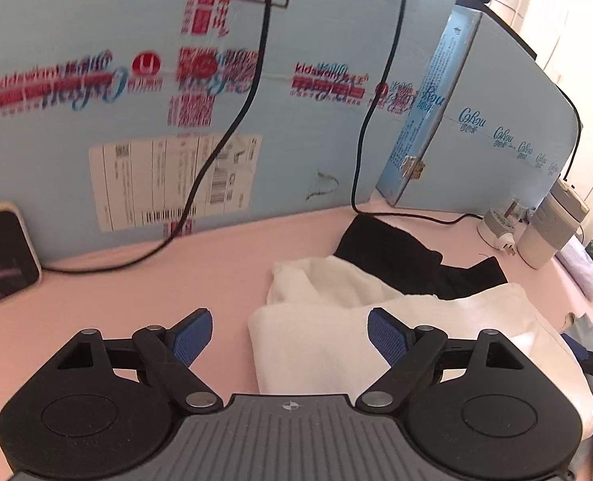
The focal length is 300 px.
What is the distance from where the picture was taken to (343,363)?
0.180 m

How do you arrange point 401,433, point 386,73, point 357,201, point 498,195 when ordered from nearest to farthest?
point 401,433 → point 386,73 → point 357,201 → point 498,195

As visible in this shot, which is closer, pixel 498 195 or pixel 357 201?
pixel 357 201

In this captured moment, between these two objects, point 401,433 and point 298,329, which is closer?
point 401,433

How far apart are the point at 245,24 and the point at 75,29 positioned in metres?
0.105

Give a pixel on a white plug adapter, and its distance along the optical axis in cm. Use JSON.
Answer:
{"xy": [496, 230], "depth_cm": 38.3}

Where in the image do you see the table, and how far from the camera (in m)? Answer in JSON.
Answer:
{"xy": [137, 294], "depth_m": 0.194}

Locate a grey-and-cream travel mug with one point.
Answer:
(550, 230)

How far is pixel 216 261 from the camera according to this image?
238mm

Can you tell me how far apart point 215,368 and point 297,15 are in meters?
0.240

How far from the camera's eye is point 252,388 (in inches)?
6.79

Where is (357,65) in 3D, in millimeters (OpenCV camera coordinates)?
(51, -144, 213)

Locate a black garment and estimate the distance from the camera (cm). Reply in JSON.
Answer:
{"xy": [398, 249], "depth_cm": 26.9}

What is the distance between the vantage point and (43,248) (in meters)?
0.169

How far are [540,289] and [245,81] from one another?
0.504 meters

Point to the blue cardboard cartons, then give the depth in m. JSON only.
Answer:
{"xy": [137, 93], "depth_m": 0.147}

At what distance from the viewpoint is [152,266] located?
0.705 ft

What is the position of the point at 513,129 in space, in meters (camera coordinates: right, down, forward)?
(0.321, -0.163, 0.334)

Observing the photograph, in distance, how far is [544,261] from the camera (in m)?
0.382

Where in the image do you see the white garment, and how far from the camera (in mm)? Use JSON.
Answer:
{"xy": [337, 346], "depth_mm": 190}

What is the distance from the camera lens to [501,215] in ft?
1.276

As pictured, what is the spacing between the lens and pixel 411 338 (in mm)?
104

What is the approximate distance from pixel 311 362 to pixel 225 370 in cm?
5.5
